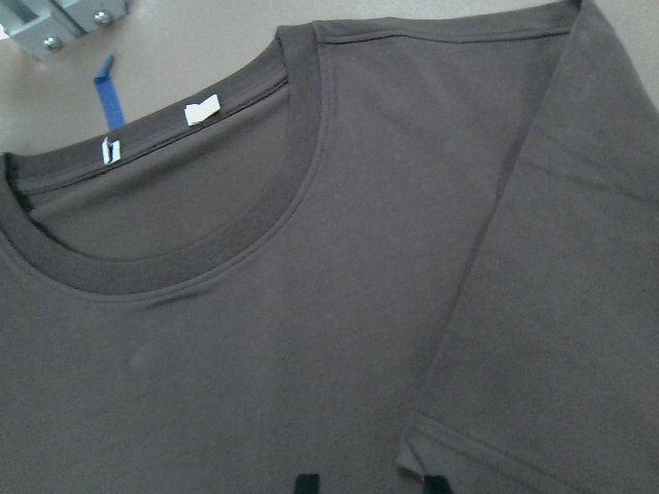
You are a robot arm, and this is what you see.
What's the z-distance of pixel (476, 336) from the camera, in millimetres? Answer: 198 millimetres
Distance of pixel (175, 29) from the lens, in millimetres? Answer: 273 millimetres
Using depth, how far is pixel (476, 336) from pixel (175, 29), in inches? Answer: 9.2 inches
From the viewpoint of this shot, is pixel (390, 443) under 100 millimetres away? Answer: No
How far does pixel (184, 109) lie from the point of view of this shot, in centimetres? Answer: 25.7 centimetres
